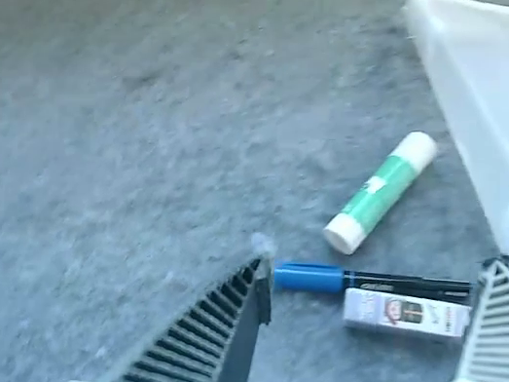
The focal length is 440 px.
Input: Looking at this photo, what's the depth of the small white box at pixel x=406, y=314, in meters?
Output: 0.208 m
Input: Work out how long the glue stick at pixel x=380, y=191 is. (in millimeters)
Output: 86 mm
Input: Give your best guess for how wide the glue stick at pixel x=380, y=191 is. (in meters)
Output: 0.019 m
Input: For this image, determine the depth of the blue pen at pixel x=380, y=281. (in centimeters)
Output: 22.4 cm
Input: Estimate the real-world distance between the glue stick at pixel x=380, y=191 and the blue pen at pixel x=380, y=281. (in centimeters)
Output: 4.8 cm
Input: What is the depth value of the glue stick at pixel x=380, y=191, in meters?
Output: 0.238 m
